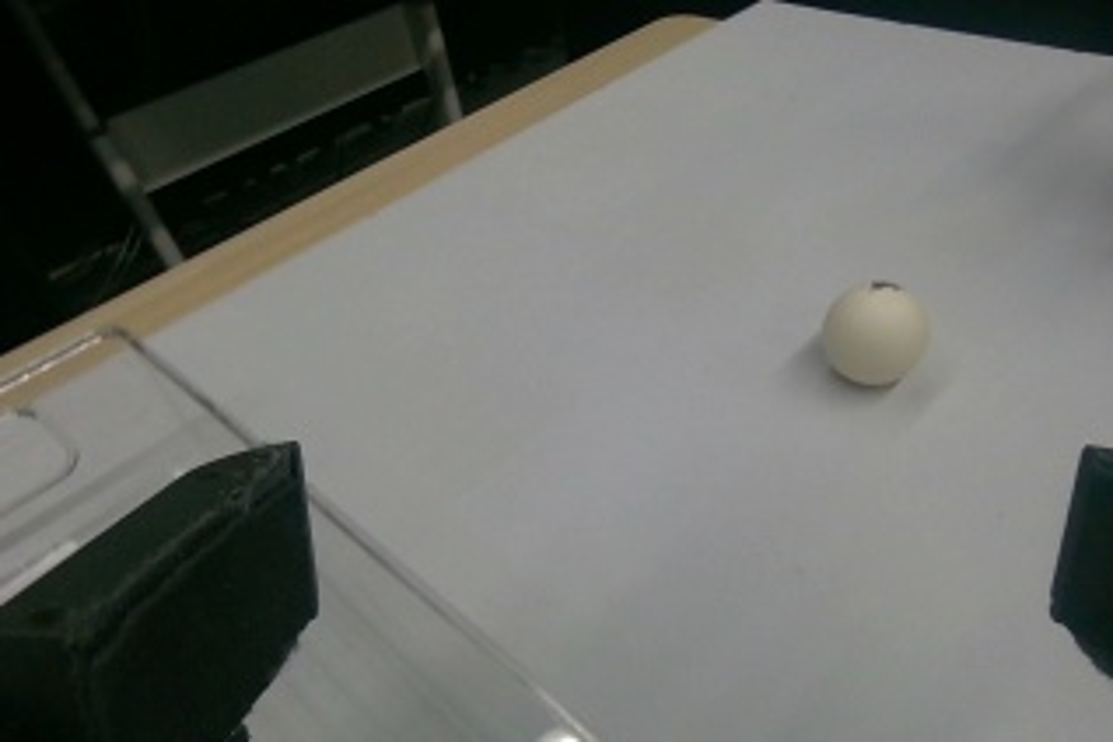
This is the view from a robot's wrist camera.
<question>Quick check: width of the ping-pong ball seen at (876, 327)?</question>
<answer>Roughly 37 mm</answer>
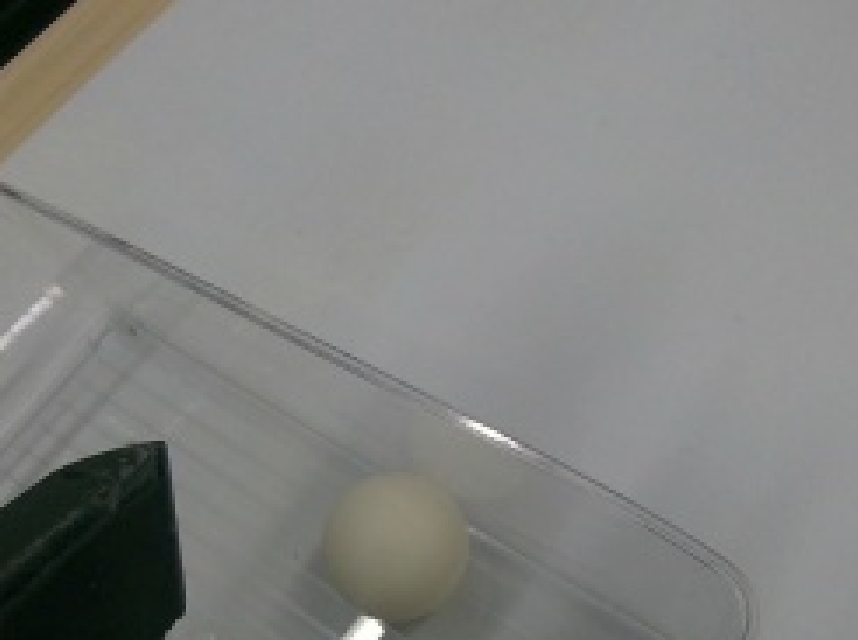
<question>Quick check: width of the white ball seen at (397, 526)?</question>
<answer>Roughly 38 mm</answer>
